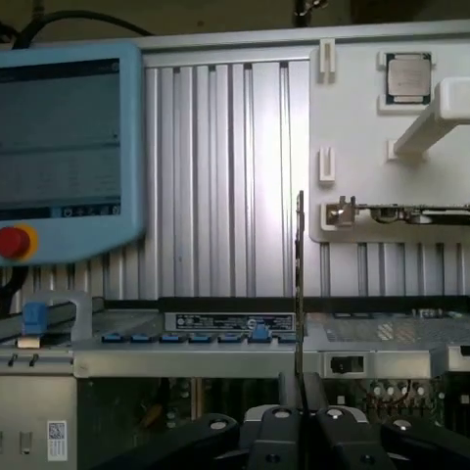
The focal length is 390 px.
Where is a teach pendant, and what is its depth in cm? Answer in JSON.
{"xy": [36, 147], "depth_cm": 40.0}
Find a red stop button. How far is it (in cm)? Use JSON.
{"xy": [13, 242], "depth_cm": 37.1}
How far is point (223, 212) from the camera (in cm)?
41.6
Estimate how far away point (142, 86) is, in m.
0.404
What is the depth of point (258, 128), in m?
0.420
